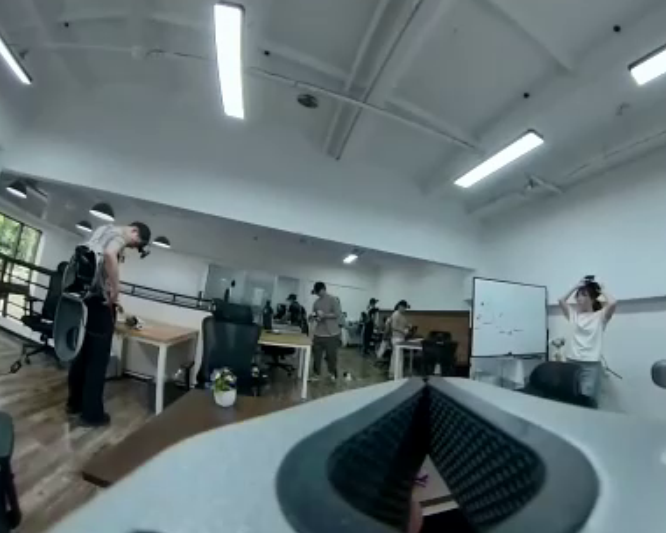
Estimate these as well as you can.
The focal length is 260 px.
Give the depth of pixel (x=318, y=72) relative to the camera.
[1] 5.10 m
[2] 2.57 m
[2] 2.57 m
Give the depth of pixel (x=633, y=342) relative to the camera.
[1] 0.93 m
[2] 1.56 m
[2] 1.56 m
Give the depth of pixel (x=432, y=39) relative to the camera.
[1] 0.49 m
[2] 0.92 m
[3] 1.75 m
[3] 1.75 m
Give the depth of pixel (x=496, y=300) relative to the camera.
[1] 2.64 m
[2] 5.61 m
[1] 2.64 m
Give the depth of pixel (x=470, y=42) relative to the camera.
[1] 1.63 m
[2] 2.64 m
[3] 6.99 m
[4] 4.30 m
[1] 1.63 m
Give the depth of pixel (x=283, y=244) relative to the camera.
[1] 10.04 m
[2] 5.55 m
[2] 5.55 m
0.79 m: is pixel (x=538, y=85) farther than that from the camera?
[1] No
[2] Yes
[2] Yes
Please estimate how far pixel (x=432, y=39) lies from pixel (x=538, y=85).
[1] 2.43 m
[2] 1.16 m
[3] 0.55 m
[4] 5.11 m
[2] 1.16 m
